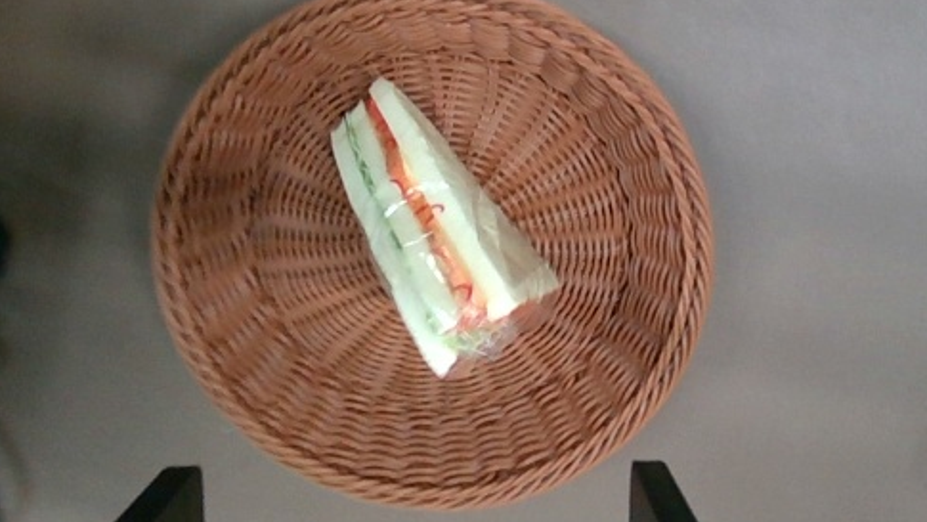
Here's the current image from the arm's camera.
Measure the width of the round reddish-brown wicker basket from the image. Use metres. About 0.290 meters across.
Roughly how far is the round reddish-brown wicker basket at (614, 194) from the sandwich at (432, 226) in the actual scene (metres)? Roughly 0.129 meters in a straight line.
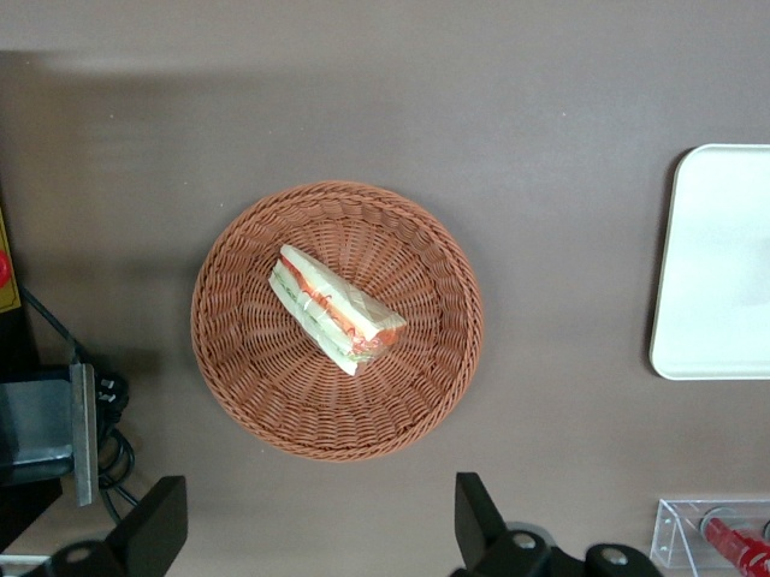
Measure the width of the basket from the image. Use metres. About 0.290 meters across.
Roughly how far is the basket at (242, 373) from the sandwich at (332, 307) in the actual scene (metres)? Roughly 0.159 meters in a straight line.
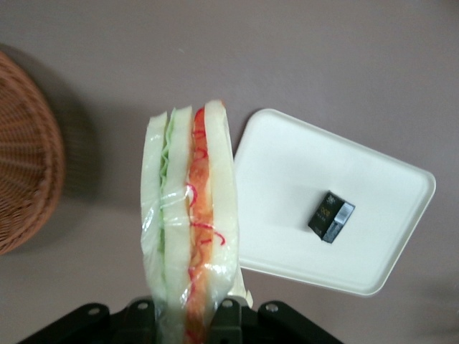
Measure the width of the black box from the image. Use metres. About 0.053 meters across.
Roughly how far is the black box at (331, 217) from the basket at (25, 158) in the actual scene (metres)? Roughly 0.451 meters in a straight line.
